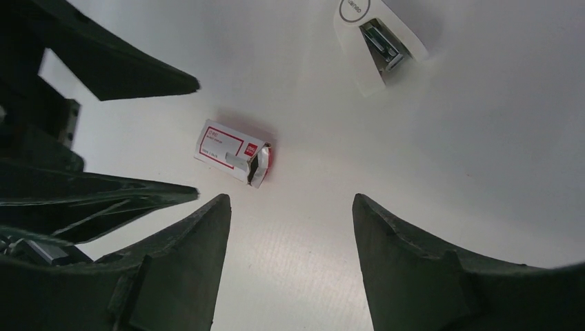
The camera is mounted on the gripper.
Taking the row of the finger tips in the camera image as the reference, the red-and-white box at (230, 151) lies above it.
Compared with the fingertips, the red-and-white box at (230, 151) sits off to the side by 0.052 m left.
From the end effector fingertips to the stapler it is 0.119 m.
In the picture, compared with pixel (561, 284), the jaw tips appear higher.
